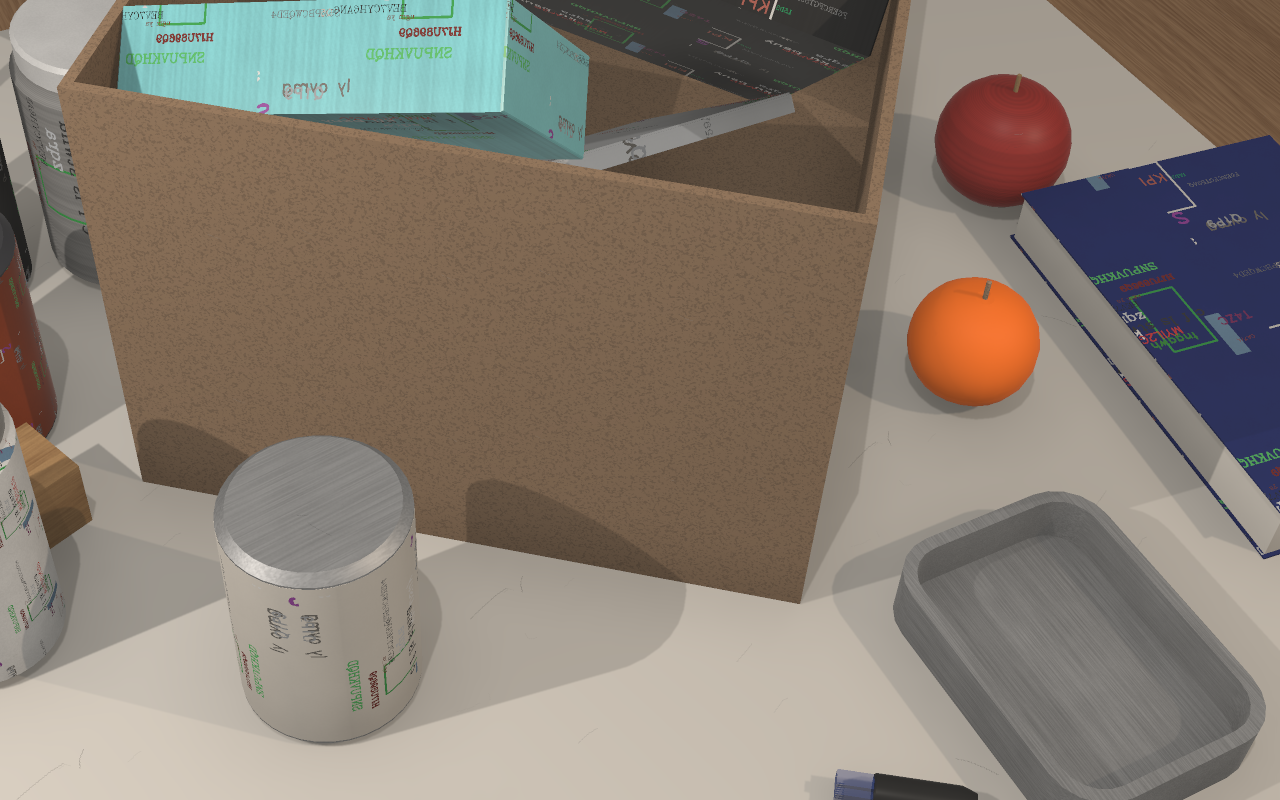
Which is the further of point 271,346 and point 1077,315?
point 1077,315

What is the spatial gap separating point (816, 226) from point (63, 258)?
0.432 m

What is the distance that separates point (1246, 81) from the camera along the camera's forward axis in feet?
8.641

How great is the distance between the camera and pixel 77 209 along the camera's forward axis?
86.0 centimetres

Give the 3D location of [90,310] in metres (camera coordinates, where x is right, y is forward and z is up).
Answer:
(-0.270, 0.890, 0.044)

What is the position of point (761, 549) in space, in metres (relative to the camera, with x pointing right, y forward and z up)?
(0.052, 0.770, -0.064)

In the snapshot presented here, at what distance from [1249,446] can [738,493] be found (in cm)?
25.4

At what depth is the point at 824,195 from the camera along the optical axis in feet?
3.207

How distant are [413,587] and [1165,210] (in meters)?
0.467

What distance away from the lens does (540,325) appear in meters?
0.699

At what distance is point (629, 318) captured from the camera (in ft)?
2.254

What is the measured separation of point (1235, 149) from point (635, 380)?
0.441m

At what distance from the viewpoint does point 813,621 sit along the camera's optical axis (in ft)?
2.580

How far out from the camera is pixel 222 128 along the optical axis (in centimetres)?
65.7

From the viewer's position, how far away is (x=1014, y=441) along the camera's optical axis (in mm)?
866

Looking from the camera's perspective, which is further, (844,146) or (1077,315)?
(844,146)

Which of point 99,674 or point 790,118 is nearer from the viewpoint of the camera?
point 99,674
